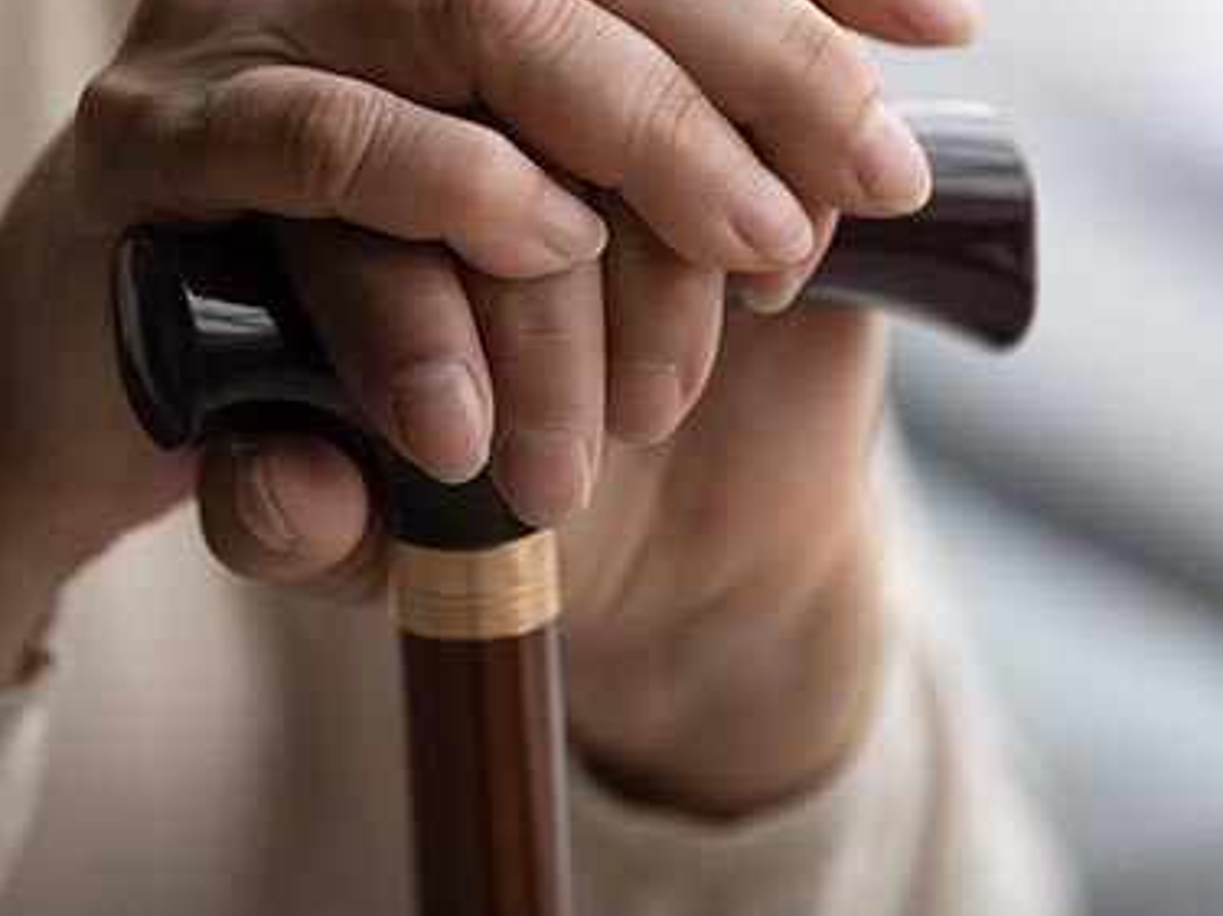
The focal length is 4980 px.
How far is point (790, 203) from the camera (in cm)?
68.8
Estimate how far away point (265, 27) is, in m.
0.707
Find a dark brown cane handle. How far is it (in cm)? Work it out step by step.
Pixel: (285, 376)
Opposite edges: (128, 389), (1028, 233)
Size in the image = √((1028 - 128)² + (389 - 233)²) = 913 px
Actual size ≈ 12.7 cm
Depth = focal length × actual size / size in the image = 4980 × 12.7 / 913 = 69.3 cm
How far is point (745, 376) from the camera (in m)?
0.792
